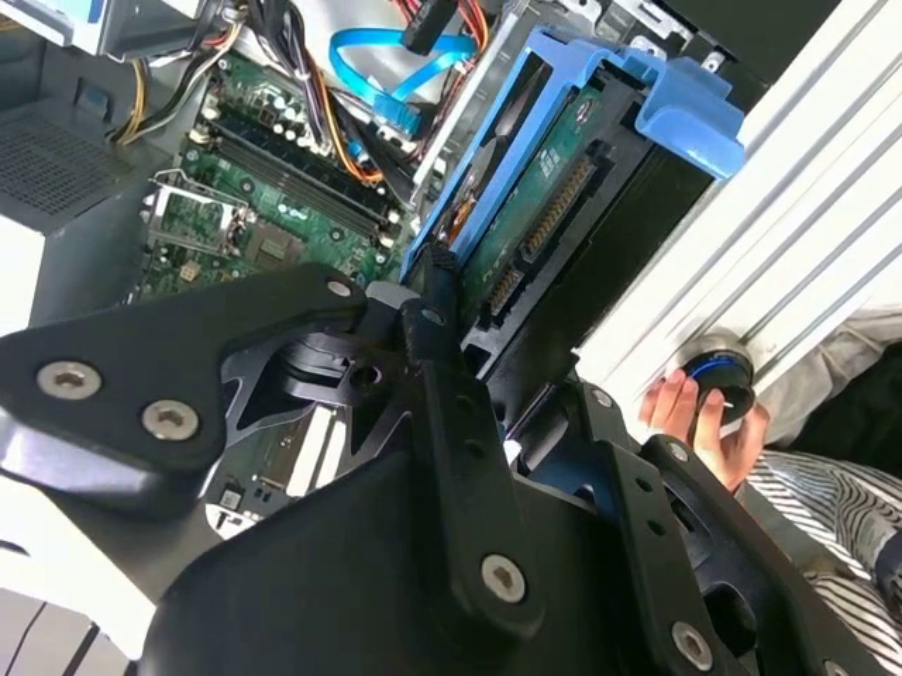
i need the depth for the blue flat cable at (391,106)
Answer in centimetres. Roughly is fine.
22 cm
